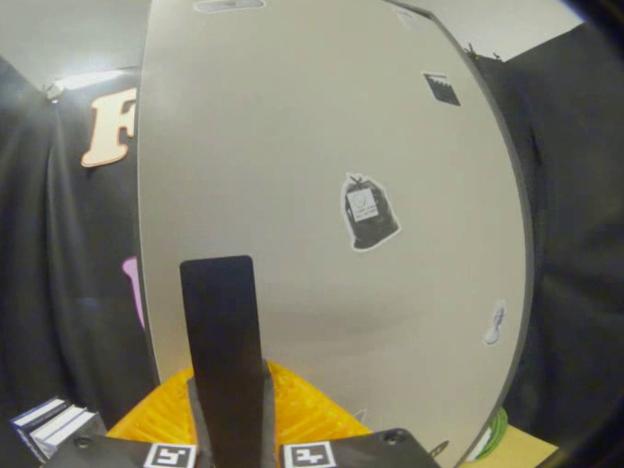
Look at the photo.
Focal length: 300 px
Operator: For this image, determine the depth of the point at (18, 250). No need to be exact.
Robot: About 20 inches from the camera.
Operator: what depth is the point at (27, 226) at
No need to be exact.
Robot: Around 21 inches.
Operator: Say which is more distant from the camera: the point at (3, 337) or the point at (90, 83).
Robot: The point at (90, 83) is further away.
Operator: depth of the point at (36, 340)
No need to be exact.
Robot: Looks like 19 inches.
Operator: If I drew a straight line from the point at (3, 337) to the point at (18, 250), how long would it be? No need to be exact.
Robot: ~11 inches
Operator: Find the distance between the point at (107, 228) and the camera. No need to be exact.
Robot: It's roughly 26 inches from the lens.
Operator: How far back from the lens is the point at (116, 115)? No need to be exact.
Robot: Its depth is about 27 inches.
